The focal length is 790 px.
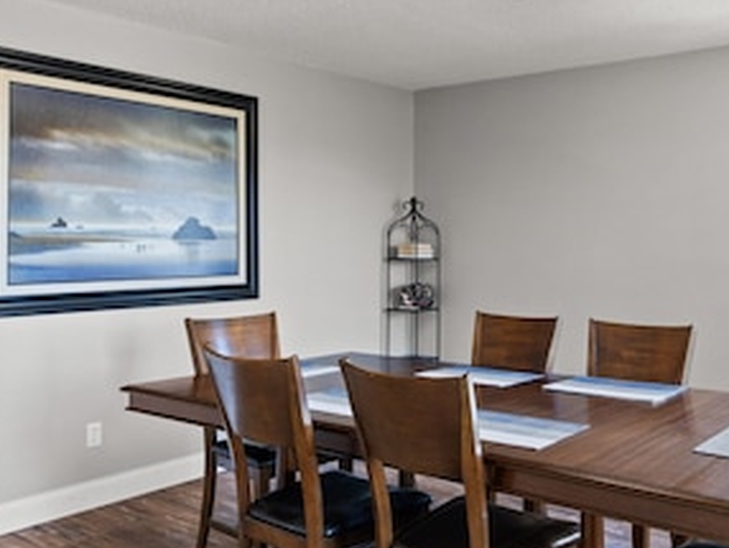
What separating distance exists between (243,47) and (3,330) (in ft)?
6.46

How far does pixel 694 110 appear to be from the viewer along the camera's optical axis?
170 inches

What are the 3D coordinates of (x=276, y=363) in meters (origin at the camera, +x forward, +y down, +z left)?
(2.31, 0.25, 0.23)

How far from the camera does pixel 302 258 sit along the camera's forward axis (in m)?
5.17

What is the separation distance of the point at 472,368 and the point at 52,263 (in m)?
2.08

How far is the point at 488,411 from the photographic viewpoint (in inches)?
98.7

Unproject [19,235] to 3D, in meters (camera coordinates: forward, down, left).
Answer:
(3.97, -0.18, 1.53)

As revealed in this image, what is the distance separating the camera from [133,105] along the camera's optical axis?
4.32 m

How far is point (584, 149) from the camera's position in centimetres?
484

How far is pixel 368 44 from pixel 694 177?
2.03 metres

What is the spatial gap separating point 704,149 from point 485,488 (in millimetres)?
3097

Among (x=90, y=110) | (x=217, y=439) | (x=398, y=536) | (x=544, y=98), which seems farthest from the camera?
(x=544, y=98)

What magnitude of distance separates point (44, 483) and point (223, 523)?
103 cm

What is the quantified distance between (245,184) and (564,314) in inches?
83.3

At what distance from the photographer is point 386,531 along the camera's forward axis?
88.6 inches

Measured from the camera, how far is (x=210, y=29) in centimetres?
439

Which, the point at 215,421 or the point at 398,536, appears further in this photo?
the point at 215,421

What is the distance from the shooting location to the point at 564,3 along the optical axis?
3593mm

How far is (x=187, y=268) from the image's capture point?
4.58m

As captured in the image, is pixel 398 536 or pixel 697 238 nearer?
pixel 398 536

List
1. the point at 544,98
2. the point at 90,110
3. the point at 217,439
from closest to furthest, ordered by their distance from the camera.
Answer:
the point at 217,439, the point at 90,110, the point at 544,98

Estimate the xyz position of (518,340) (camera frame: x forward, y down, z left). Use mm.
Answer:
(3449, 294, -693)

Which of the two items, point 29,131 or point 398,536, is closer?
point 398,536
